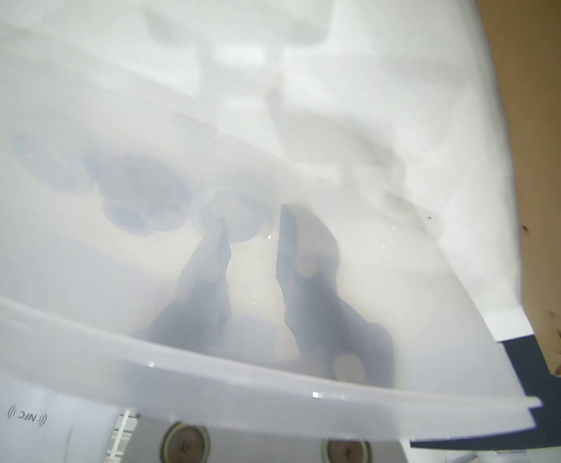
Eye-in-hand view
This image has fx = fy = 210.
The scene depth at pixel x=193, y=40 is 0.078 meters.
The estimated depth of pixel x=65, y=16 from the camera is 0.073 meters.
The distance from the camera to pixel x=218, y=9 is 0.070 meters.
Between pixel x=476, y=290 and pixel x=371, y=104, the more distant from the lens is pixel x=476, y=290.
In camera coordinates, pixel x=234, y=24 has a depth of 0.073 meters.
The z-distance from the camera to pixel x=185, y=48 is 0.080 meters.
